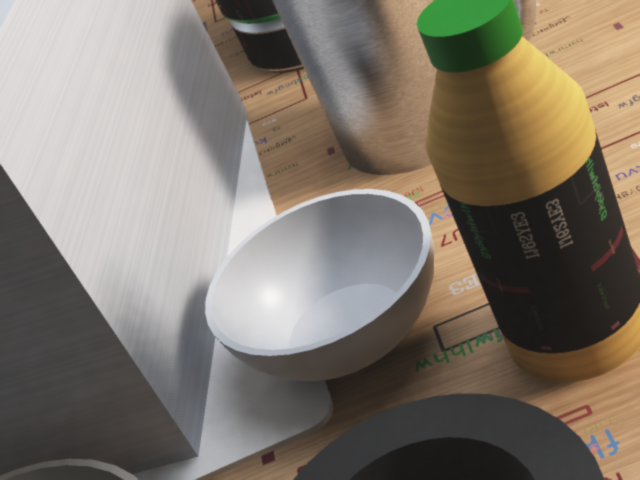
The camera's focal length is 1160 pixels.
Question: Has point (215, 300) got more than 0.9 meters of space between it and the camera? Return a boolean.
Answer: false

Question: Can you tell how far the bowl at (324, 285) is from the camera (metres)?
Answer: roughly 0.495 meters

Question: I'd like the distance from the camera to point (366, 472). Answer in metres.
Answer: roughly 0.387 meters

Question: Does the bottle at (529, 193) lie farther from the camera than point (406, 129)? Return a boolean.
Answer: false

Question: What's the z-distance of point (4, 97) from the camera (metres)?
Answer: roughly 0.388 meters

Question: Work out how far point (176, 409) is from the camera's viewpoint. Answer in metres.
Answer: roughly 0.447 meters

